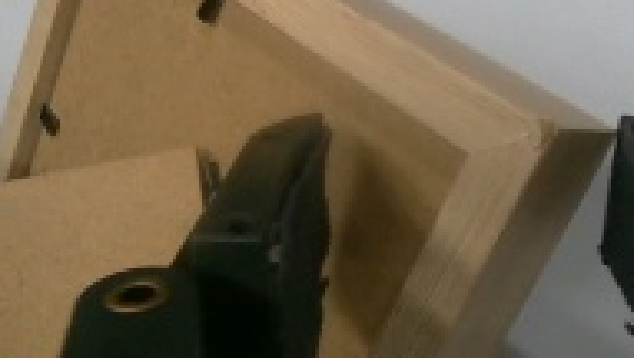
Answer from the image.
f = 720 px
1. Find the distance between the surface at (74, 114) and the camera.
Around 6.3 inches
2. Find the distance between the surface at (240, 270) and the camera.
Around 2.8 inches
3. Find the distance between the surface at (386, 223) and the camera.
Around 4.5 inches
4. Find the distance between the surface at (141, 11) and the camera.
Around 5.8 inches
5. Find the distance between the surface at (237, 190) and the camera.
Around 3.1 inches
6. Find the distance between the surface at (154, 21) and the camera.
Around 5.7 inches
